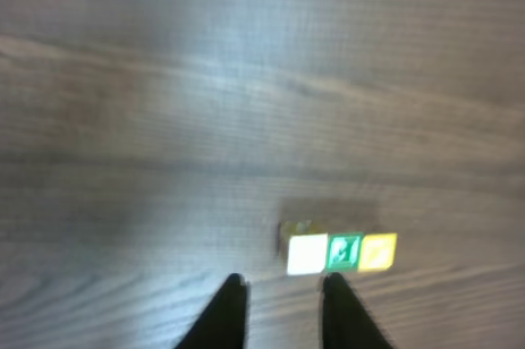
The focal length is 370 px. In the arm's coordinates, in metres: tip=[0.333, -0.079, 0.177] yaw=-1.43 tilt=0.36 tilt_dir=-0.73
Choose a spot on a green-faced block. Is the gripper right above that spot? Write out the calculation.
Green-faced block: at (344, 243)
Where the gripper would land: (207, 155)
Offset right in the image ≈ 0.099 m
Offset up in the image ≈ -0.069 m
Image right, in the arm's axes = (cos(yaw), sin(yaw)) = (cos(-1.43), sin(-1.43)) = (0.140, -0.990)
Image up, in the arm's axes = (-sin(yaw), cos(yaw)) = (0.990, 0.140)
Move = offset right · image right + offset up · image up = 0.099 · (0.140, -0.990) + (-0.069) · (0.990, 0.140) = (-0.054, -0.108) m
Goal = tip + move = (0.333, -0.079) + (-0.054, -0.108) = (0.279, -0.187) m
Distance to move = √((-0.054)² + (-0.108)²) = 0.121 m
Lined up (within 0.02 m)? 0.121 ≥ 0.02, so no
